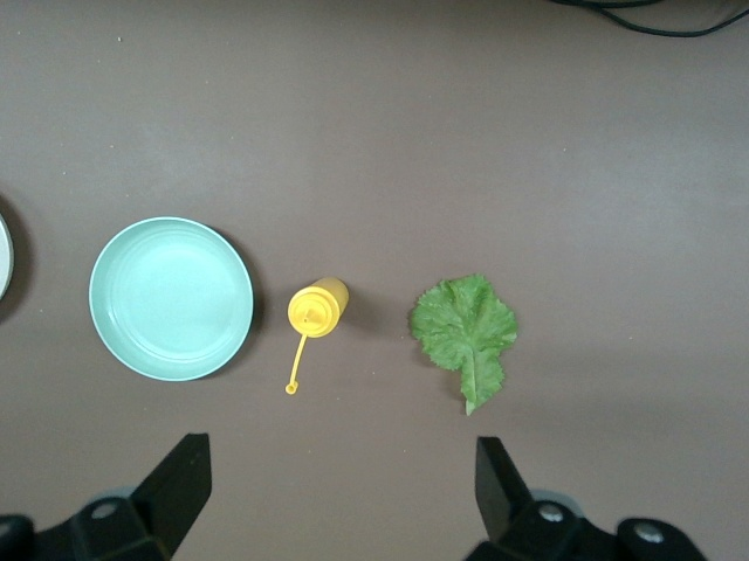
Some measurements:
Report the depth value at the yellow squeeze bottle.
40.8 cm

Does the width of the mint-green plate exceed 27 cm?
No

